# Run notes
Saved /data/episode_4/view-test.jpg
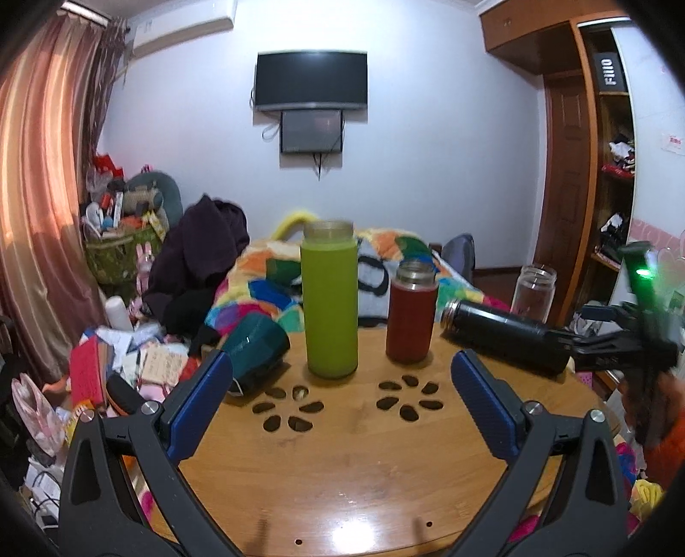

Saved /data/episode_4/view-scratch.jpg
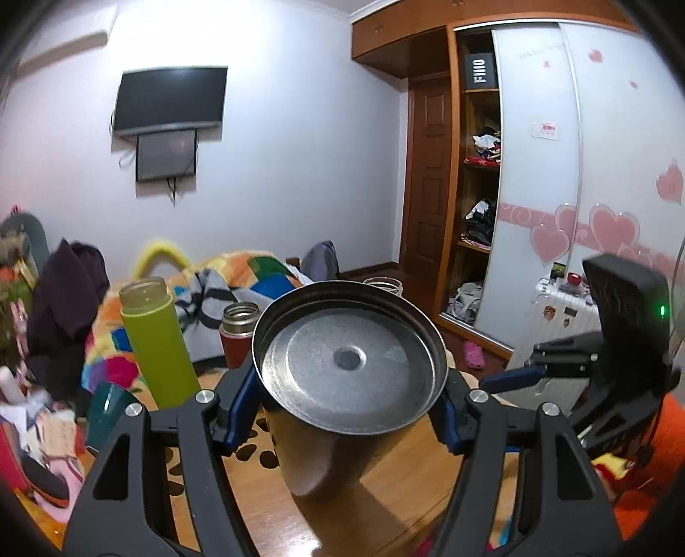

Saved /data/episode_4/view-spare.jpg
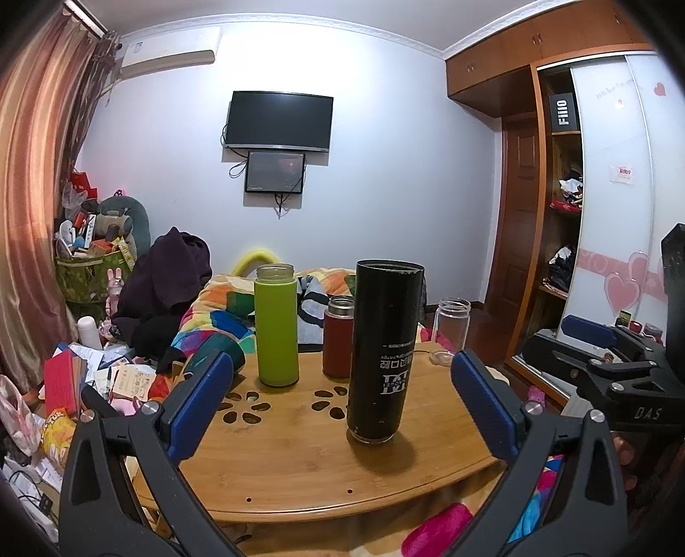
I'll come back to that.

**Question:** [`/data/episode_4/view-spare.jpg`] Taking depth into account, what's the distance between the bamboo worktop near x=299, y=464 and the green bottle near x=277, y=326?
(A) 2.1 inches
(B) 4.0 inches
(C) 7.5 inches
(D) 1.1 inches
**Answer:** (C)

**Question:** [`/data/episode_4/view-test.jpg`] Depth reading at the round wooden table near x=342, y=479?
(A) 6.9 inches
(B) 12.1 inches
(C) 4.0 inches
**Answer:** (A)

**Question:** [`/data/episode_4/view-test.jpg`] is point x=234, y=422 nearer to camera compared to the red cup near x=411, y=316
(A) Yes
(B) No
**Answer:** (A)

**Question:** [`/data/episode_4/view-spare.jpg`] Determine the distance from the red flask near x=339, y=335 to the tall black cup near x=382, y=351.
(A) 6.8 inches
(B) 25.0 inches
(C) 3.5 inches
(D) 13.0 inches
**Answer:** (A)

